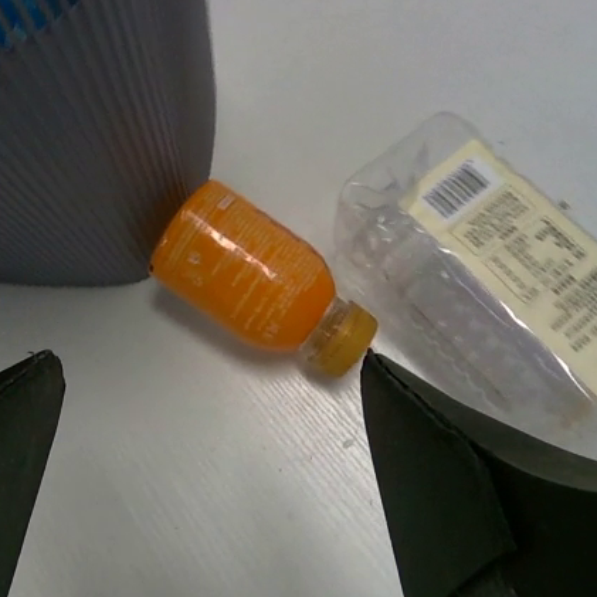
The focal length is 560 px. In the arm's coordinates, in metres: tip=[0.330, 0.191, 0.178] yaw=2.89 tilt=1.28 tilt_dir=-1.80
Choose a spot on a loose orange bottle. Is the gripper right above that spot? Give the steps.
Loose orange bottle: at (244, 270)
Spot straight below the gripper: (242, 451)
Offset right in the picture ≈ 0.004 m
Offset up in the picture ≈ 0.075 m
Picture right, in the arm's axes = (cos(yaw), sin(yaw)) = (cos(2.89), sin(2.89)) = (-0.969, 0.249)
Picture up, in the arm's axes = (-sin(yaw), cos(yaw)) = (-0.249, -0.969)
Move = offset right × picture right + offset up × picture up = 0.004 × (-0.969, 0.249) + 0.075 × (-0.249, -0.969) = (-0.023, -0.072) m
Goal = tip + move = (0.330, 0.191) + (-0.023, -0.072) = (0.307, 0.119) m
Length of the move = √((-0.023)² + (-0.072)²) = 0.076 m
Lined up (within 0.02 m)? 0.076 ≥ 0.02, so no
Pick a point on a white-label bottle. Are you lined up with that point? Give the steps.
White-label bottle: at (518, 281)
Spot straight below the gripper: (242, 451)
Offset right in the picture ≈ 0.124 m
Offset up in the picture ≈ 0.059 m
Picture right, in the arm's axes = (cos(yaw), sin(yaw)) = (cos(2.89), sin(2.89)) = (-0.969, 0.249)
Picture up, in the arm's axes = (-sin(yaw), cos(yaw)) = (-0.249, -0.969)
Move = offset right × picture right + offset up × picture up = 0.124 × (-0.969, 0.249) + 0.059 × (-0.249, -0.969) = (-0.135, -0.026) m
Goal = tip + move = (0.330, 0.191) + (-0.135, -0.026) = (0.195, 0.165) m
Length of the move = √((-0.135)² + (-0.026)²) = 0.137 m
Lined up (within 0.02 m)? 0.137 ≥ 0.02, so no
